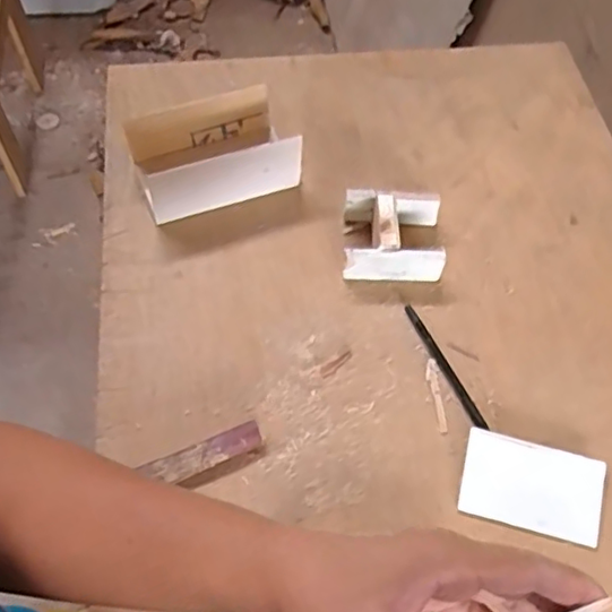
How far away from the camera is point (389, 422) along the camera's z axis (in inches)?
21.24

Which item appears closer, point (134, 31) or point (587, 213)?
point (587, 213)

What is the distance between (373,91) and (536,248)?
0.247 metres

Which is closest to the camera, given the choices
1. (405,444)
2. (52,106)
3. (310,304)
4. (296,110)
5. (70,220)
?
(405,444)

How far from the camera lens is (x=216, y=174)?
0.609 meters

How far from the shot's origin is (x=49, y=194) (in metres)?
1.632

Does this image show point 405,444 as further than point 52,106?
No

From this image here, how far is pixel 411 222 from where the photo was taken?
2.059 feet

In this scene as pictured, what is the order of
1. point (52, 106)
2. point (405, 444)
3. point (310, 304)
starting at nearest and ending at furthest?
point (405, 444), point (310, 304), point (52, 106)

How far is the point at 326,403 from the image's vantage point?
545 millimetres

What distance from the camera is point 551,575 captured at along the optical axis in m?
0.290

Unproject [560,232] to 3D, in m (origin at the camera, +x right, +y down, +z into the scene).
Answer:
(0.243, -0.070, 0.641)

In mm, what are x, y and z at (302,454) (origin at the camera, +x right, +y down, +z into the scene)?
(-2, 114, 524)

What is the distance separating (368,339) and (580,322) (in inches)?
7.43

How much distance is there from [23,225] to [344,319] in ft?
3.950

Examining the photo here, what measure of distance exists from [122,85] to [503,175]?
41.7 centimetres

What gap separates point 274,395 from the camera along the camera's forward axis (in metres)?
0.548

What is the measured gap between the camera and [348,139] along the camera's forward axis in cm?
69.5

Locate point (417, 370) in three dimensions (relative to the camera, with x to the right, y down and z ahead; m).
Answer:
(0.093, 0.054, 0.562)

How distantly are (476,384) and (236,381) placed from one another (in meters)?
0.198

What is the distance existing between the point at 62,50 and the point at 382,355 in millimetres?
1696

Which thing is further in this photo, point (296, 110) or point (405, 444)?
point (296, 110)

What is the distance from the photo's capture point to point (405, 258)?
0.586 meters
